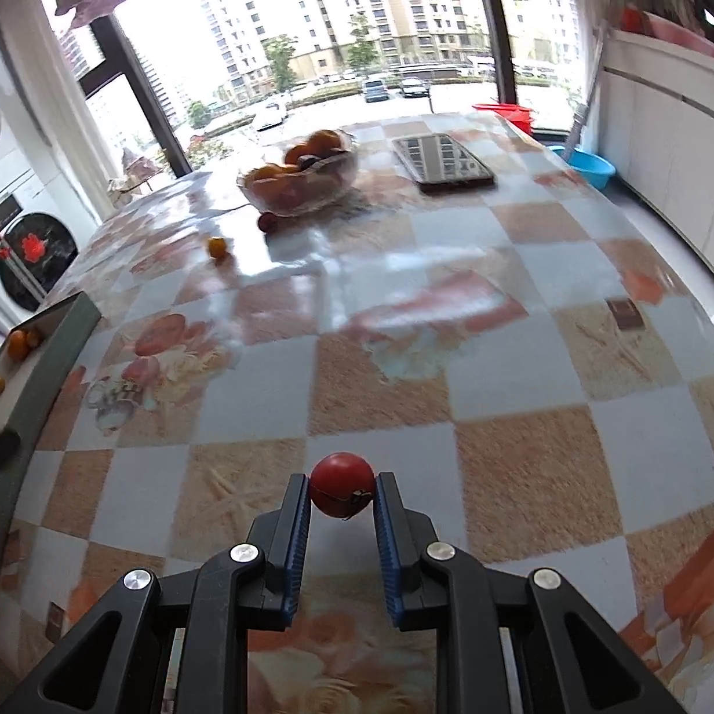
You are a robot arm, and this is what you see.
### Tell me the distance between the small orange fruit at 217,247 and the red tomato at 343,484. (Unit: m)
0.256

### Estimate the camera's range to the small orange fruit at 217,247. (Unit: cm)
28.1

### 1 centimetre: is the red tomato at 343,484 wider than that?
Yes

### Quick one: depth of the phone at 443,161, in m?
0.290

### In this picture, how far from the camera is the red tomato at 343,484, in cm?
11.3

